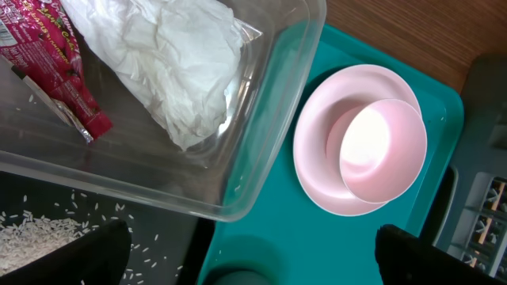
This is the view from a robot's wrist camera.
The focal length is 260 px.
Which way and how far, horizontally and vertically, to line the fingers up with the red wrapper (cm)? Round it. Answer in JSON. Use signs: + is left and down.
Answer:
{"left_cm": 16, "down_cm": -5}
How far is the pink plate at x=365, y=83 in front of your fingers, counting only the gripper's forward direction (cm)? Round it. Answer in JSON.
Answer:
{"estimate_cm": 25}
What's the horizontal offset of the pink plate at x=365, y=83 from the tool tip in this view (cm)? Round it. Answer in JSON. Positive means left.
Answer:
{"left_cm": -14}
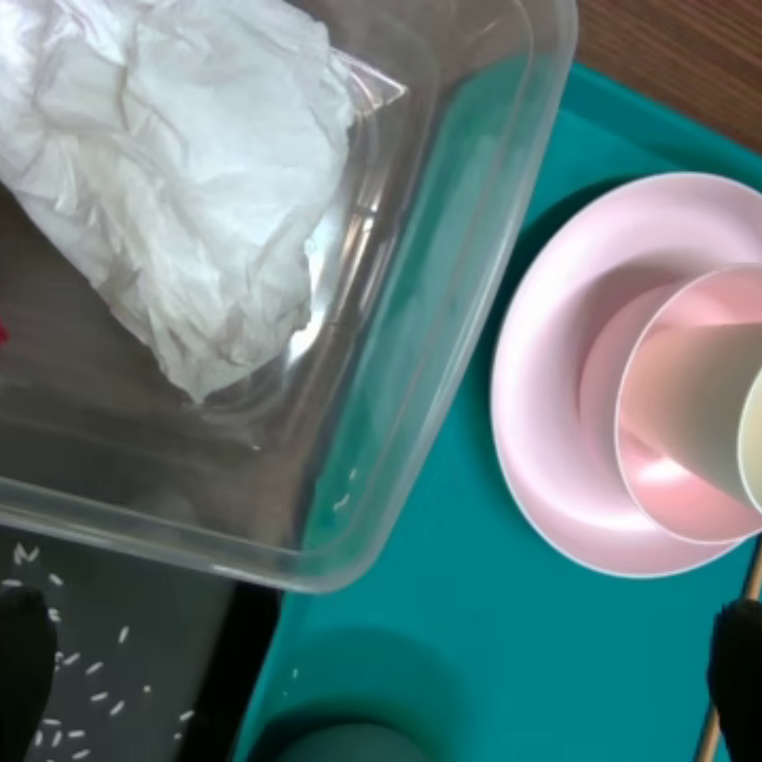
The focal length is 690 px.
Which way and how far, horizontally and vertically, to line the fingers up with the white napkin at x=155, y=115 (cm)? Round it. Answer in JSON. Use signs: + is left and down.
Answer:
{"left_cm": 7, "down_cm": -5}
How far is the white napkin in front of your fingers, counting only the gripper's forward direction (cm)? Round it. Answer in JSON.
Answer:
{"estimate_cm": 17}
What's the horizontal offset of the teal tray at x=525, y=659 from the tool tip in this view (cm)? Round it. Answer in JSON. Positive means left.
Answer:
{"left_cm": -7}
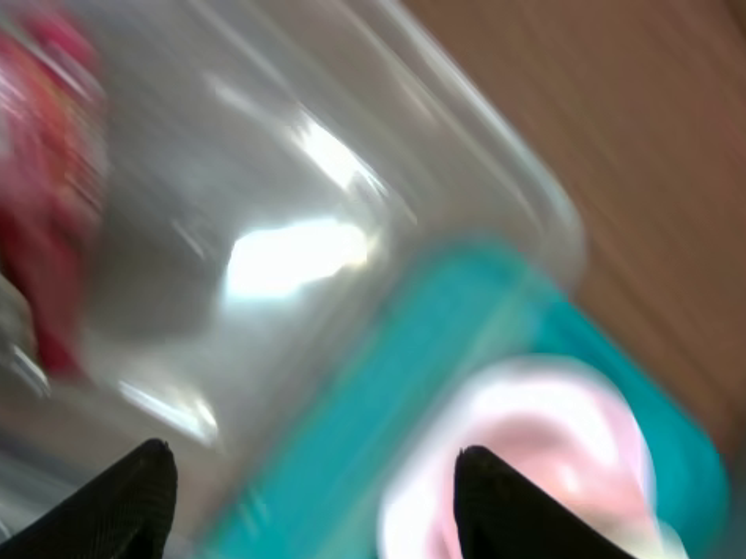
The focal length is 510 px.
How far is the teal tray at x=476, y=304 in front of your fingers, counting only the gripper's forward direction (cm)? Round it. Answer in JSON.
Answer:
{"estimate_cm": 19}
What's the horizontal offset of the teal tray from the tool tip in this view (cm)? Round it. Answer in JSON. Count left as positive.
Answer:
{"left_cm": -9}
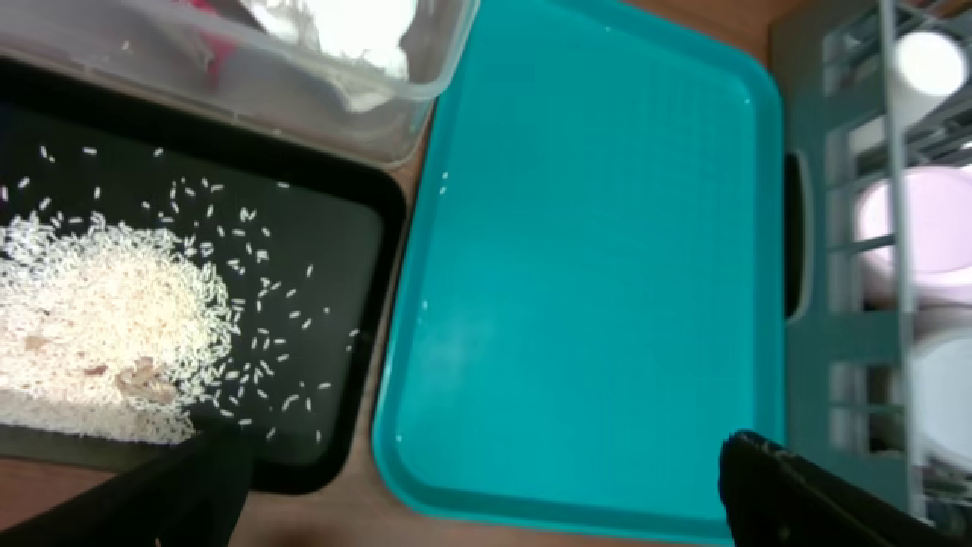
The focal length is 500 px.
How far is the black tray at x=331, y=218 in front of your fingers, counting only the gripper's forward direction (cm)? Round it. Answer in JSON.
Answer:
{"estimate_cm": 23}
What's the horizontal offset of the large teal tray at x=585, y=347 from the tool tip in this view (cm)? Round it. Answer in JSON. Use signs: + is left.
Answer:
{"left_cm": -7}
